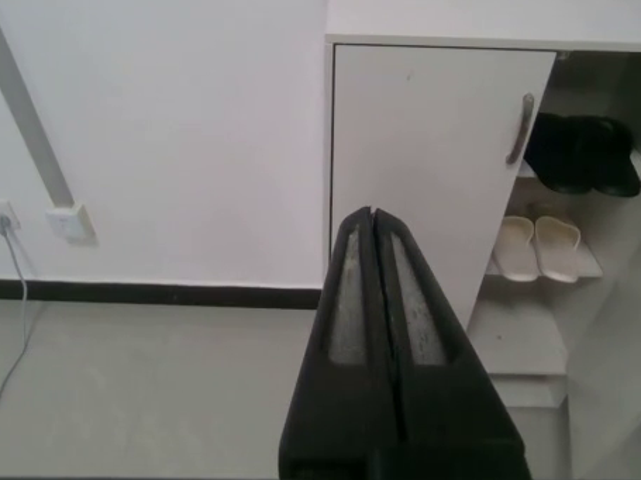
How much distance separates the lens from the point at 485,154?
0.569 meters

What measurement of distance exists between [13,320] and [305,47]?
0.973m

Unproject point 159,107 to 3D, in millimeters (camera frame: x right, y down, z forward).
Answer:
(-287, -237, 841)

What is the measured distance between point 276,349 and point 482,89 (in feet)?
2.517

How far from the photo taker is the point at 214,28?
74.9 centimetres

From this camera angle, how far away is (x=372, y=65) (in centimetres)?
49.6

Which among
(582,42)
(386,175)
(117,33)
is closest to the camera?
(582,42)

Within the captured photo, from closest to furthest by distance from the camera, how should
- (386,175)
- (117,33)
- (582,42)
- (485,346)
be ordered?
1. (582,42)
2. (386,175)
3. (117,33)
4. (485,346)

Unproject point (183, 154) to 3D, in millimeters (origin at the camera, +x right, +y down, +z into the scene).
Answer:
(-261, -165, 899)

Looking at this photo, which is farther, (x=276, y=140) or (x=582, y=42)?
(x=276, y=140)

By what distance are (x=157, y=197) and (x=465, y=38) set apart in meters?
0.706

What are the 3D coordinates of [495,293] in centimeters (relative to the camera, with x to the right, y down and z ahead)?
(39.5, 12.1, 103.1)

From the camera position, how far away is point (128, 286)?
1.139 m

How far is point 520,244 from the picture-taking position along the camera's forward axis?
832 millimetres

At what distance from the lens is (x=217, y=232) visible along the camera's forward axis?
1.030 metres

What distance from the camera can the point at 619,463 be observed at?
91.0cm

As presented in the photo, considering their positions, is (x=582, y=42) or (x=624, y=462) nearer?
(x=582, y=42)

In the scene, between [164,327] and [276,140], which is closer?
[276,140]

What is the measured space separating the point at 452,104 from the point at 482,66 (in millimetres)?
50

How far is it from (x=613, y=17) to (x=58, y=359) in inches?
47.89

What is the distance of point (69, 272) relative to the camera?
1128 millimetres

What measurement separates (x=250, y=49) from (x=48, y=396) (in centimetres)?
84.0

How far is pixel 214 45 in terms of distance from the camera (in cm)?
76.6
